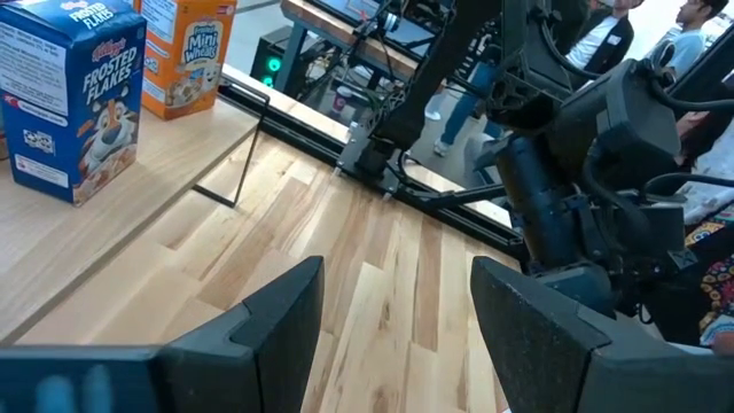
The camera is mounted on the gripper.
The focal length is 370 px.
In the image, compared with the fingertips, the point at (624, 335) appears lower.
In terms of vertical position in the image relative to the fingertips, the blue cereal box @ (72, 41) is further up.
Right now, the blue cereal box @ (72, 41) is 21.9 cm from the gripper tips.
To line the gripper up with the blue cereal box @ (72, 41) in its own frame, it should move 16.9 cm left and 7.3 cm up.
